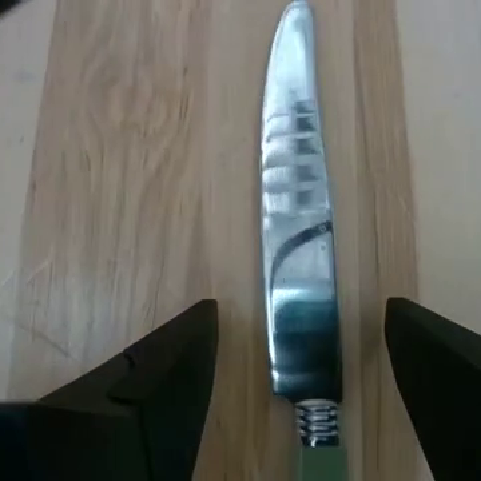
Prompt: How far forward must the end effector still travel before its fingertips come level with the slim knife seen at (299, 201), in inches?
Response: 0.6 in from the fingertips.

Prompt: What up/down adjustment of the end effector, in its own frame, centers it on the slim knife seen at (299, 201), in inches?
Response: Shift 1.1 in up to line up.

